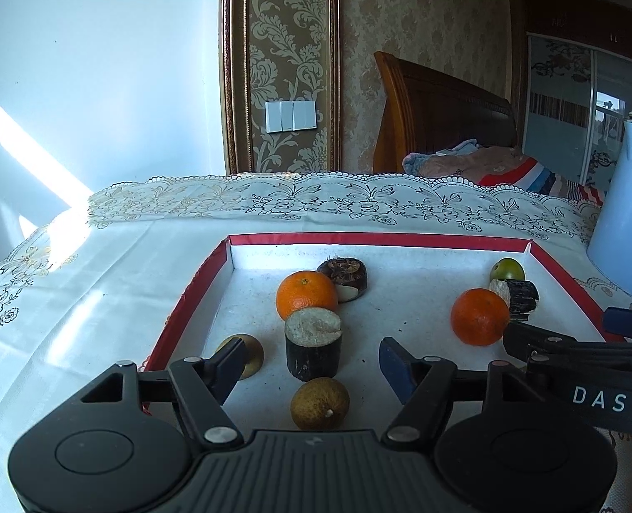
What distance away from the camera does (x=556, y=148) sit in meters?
2.471

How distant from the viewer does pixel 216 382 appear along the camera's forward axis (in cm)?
10.3

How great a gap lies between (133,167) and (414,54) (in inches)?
48.16

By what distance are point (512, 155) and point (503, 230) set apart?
1.494 m

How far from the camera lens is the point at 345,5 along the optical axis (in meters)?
0.826

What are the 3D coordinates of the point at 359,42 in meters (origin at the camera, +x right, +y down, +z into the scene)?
(0.158, -0.780, 0.934)

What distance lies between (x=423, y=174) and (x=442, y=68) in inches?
31.79

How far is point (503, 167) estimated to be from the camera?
1224 mm

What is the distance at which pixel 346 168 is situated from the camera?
3.693ft

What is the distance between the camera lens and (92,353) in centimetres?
18.3

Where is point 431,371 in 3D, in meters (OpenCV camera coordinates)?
(0.038, 0.037, 0.091)

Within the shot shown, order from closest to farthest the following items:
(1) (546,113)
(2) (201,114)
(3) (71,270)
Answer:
1. (3) (71,270)
2. (2) (201,114)
3. (1) (546,113)

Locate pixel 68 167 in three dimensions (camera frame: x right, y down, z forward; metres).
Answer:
(-0.603, -0.227, 0.563)

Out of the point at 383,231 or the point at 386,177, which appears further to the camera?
the point at 386,177

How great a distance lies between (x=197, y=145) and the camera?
73.3 centimetres

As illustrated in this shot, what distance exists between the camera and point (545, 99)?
2.329 metres

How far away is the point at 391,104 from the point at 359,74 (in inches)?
6.42

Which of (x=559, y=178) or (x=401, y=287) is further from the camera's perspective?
(x=559, y=178)

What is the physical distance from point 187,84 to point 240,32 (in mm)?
192

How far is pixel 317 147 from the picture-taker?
94.8cm

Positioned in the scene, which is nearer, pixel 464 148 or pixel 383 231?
pixel 383 231

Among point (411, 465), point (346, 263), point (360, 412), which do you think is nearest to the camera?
point (411, 465)
